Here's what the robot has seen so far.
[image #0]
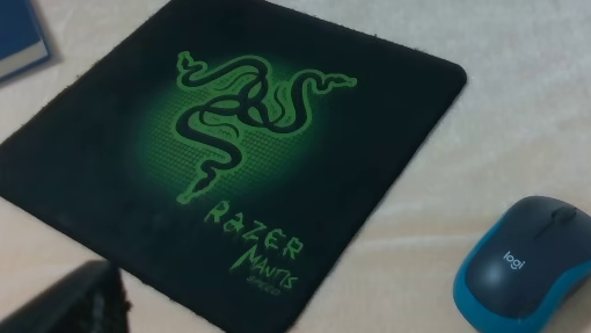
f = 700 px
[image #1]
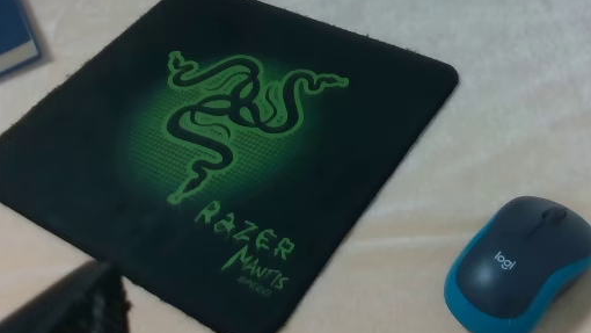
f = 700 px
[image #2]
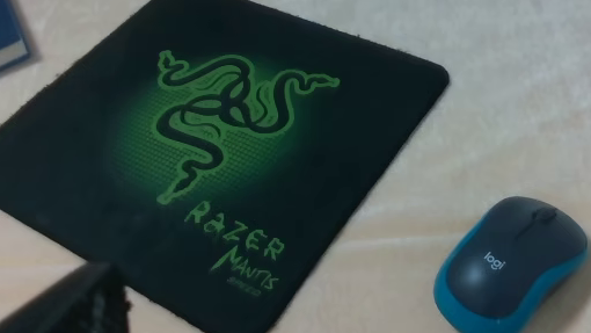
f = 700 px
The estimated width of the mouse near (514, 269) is 5 cm.
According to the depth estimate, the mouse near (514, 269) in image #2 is 37 cm from the camera.
